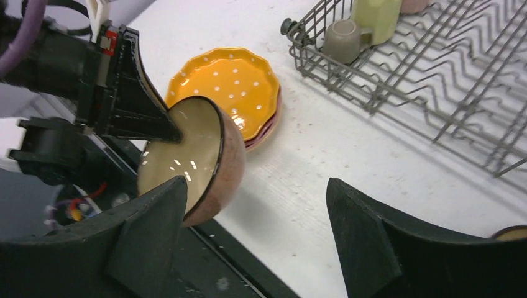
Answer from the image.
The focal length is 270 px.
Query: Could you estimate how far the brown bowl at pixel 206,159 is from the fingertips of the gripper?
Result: 16.3 centimeters.
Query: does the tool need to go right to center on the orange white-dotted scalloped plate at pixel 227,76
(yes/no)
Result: No.
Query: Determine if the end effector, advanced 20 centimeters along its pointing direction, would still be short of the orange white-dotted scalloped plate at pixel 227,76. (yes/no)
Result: Yes.
